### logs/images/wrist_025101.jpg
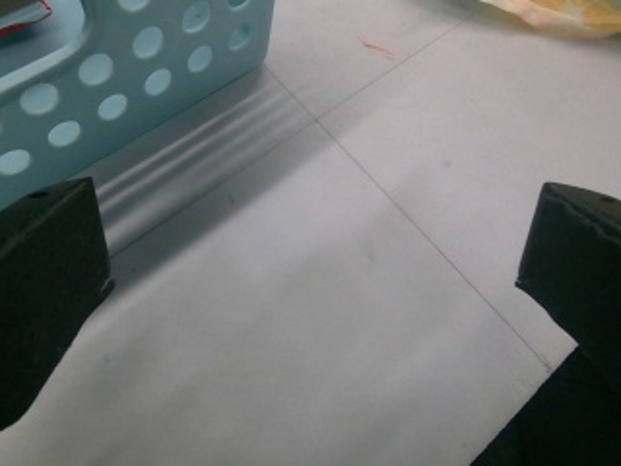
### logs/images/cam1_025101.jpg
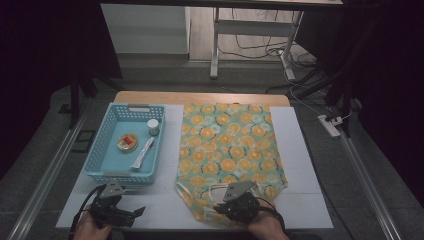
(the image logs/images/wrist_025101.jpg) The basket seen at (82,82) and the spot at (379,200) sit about 91mm from each other.
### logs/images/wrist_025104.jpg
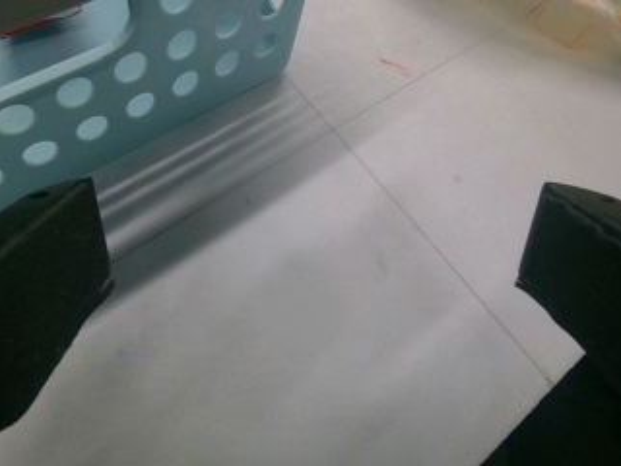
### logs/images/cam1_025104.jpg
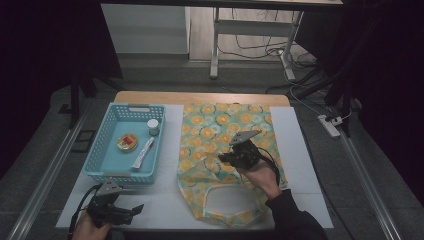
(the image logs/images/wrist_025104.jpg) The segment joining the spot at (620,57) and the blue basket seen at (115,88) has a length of 205mm.
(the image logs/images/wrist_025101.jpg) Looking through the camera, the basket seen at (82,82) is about 98mm away.
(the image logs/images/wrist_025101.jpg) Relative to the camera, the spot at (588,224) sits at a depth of 69mm.
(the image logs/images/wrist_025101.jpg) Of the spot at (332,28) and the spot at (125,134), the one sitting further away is the spot at (332,28).
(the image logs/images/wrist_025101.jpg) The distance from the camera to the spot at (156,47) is 107mm.
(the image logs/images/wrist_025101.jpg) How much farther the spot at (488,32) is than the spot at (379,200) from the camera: 33mm.
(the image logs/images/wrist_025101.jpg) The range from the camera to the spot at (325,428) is 111mm.
